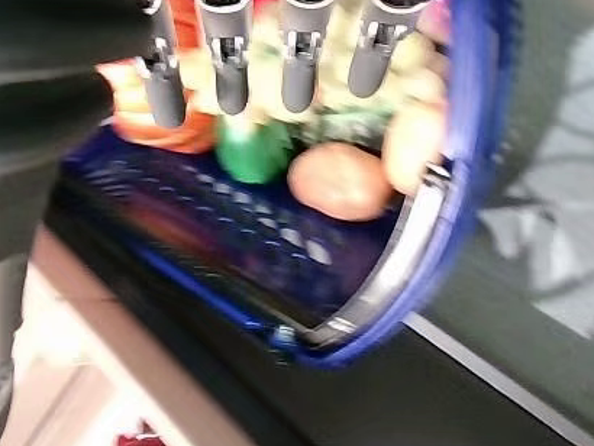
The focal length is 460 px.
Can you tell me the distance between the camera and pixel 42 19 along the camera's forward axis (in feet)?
0.15

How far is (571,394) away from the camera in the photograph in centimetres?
60.2

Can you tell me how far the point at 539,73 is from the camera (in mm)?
514

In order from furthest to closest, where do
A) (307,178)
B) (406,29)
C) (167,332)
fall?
(307,178) → (167,332) → (406,29)

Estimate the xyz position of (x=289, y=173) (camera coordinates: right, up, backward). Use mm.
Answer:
(-8, 52, -482)

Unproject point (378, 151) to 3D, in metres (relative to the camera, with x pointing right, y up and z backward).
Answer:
(0.076, 0.066, -0.433)

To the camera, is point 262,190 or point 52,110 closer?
point 52,110

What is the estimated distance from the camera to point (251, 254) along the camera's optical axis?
0.40m

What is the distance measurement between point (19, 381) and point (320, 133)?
0.33 m

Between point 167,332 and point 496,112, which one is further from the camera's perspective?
point 167,332

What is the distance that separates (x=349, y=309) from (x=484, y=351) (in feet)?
1.40

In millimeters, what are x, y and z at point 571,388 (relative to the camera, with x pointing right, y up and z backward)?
(339, -206, -600)

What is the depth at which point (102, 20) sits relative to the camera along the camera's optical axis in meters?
0.05

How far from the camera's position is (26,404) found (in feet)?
1.19

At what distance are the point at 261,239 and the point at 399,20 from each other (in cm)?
29.4

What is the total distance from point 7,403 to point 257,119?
0.38m

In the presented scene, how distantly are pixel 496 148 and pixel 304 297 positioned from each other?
0.17m

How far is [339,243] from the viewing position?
1.358 ft

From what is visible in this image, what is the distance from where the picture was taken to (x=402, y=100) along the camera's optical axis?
37.7 centimetres

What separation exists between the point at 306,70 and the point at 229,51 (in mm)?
29

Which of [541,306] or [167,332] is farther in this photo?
[541,306]

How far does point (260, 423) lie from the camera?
0.30m

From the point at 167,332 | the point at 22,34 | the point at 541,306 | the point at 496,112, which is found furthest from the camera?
the point at 541,306
